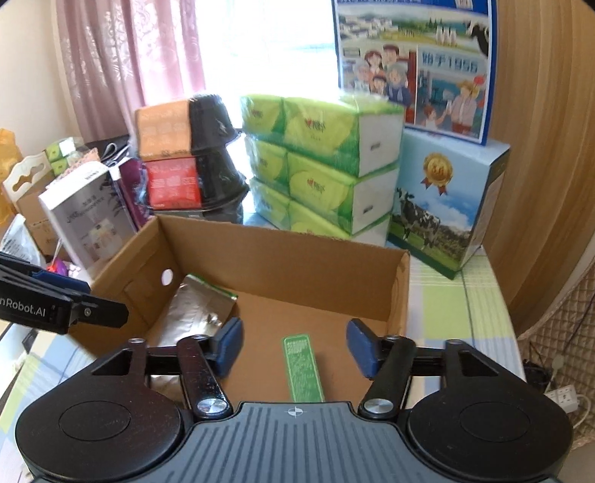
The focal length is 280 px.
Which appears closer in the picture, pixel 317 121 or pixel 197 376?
pixel 197 376

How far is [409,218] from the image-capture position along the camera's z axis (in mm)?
418

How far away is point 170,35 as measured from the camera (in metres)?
0.980

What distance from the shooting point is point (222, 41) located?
1078 millimetres

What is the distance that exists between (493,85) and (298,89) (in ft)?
0.871

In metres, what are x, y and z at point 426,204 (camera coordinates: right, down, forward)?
(0.186, -0.056, 0.379)

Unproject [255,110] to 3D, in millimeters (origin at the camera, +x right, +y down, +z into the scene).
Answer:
(-64, -203, 402)

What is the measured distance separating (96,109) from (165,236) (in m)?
1.599

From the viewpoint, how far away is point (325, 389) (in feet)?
0.961

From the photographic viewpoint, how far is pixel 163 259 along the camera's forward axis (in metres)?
0.385

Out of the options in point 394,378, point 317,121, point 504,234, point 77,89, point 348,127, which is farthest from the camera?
point 77,89

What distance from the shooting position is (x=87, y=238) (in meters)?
0.401

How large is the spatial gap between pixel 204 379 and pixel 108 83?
1.757m

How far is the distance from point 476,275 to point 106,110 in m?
1.870

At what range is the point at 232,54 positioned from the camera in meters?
1.161

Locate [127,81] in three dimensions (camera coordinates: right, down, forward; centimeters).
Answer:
(-86.1, -83.1, 108.6)

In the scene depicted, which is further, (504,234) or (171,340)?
(504,234)

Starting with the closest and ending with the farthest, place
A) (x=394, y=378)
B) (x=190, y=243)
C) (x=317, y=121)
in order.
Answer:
1. (x=394, y=378)
2. (x=317, y=121)
3. (x=190, y=243)

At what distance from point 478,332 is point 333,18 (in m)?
0.480

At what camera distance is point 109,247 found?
1.466 ft

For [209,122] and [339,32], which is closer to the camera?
[339,32]

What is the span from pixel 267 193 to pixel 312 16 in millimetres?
1213

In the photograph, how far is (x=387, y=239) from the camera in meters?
0.477
